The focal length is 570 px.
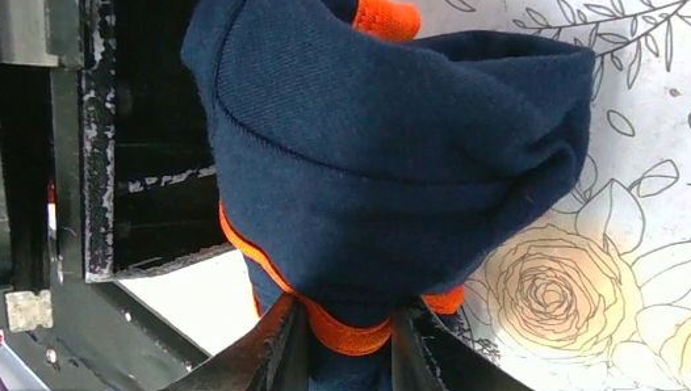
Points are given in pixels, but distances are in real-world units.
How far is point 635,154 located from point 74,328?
0.324 m

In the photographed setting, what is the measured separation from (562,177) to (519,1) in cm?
4.4

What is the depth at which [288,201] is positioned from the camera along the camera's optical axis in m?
0.115

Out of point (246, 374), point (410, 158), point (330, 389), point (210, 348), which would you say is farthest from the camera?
point (210, 348)

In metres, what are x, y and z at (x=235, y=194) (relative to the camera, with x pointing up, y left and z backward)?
(0.000, 0.023, -0.120)

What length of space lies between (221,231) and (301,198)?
3.4cm

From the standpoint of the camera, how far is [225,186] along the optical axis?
0.396 ft

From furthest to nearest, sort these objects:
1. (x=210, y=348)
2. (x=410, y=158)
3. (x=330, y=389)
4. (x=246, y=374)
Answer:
(x=210, y=348)
(x=330, y=389)
(x=410, y=158)
(x=246, y=374)

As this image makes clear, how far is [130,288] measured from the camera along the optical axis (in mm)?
285

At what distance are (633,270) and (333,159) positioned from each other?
0.078 metres

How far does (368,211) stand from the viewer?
11.2 centimetres

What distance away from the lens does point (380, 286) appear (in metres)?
0.125

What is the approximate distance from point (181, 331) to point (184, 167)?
0.166m

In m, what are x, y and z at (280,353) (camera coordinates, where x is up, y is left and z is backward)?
(-0.027, 0.011, -0.095)

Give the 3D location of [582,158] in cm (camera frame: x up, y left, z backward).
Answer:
(0.8, -5.1, -12.2)

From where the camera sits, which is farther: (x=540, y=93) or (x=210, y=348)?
(x=210, y=348)

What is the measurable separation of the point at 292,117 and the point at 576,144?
0.060m

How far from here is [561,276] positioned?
14.3 cm

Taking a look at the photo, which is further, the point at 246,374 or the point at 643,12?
the point at 643,12

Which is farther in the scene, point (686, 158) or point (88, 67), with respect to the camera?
point (686, 158)

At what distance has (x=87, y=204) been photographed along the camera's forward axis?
107mm

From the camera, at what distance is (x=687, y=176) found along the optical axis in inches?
4.71

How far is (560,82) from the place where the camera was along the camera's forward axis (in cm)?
11.2
